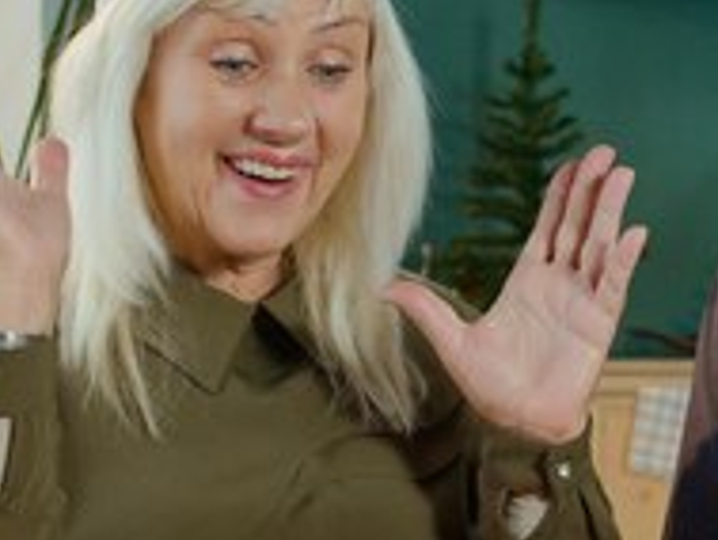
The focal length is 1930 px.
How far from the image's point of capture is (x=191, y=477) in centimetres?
173

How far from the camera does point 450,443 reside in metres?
1.81

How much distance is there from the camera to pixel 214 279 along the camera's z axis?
1.87 m

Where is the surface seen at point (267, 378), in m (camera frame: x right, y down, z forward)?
(-0.08, 0.10, 1.82)

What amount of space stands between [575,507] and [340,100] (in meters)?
0.47

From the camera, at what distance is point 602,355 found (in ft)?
5.09

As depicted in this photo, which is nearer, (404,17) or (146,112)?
(146,112)

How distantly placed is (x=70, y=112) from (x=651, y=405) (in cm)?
332

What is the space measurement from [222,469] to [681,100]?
443 cm

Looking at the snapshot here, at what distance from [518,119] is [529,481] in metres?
4.34

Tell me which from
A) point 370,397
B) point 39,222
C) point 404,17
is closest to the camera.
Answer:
point 39,222

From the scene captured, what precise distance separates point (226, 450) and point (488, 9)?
4.43m

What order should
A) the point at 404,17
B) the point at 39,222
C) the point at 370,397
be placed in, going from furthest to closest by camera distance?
1. the point at 404,17
2. the point at 370,397
3. the point at 39,222

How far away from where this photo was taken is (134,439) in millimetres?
1734

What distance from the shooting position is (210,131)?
1801 millimetres

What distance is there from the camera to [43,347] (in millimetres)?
1389

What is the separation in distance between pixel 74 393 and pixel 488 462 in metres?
0.38

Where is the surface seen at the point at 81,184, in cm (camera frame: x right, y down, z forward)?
(-26, -8, 185)

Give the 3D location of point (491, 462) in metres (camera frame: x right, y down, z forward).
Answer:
(0.11, 0.16, 1.65)

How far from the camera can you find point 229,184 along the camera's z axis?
71.1 inches

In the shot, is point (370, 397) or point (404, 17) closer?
point (370, 397)

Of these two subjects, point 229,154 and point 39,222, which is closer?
point 39,222

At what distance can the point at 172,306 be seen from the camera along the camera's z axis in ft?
5.84
